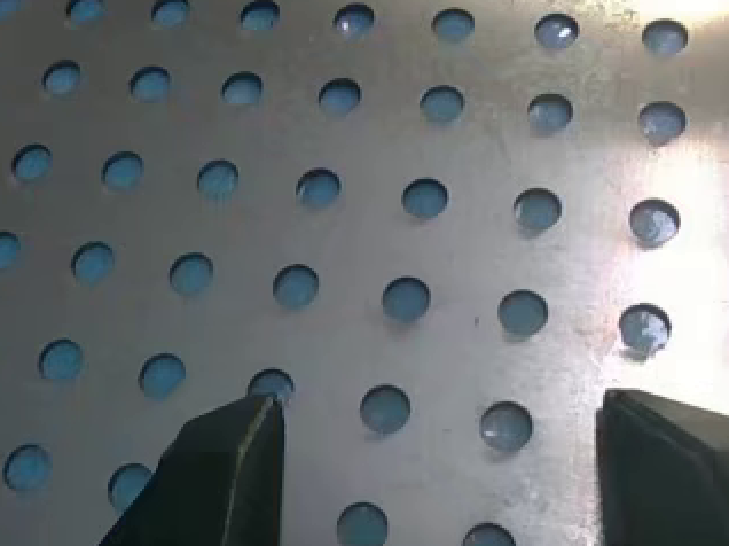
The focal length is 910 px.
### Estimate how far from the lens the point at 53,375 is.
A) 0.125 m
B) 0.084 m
A

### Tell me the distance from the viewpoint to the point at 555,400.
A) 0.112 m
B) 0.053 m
A

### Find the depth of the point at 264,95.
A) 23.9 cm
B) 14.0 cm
B

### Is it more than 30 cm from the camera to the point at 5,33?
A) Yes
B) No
B

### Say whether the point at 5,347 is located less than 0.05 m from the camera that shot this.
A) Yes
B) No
B

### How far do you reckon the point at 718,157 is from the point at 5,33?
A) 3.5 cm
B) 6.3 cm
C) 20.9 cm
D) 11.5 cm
D

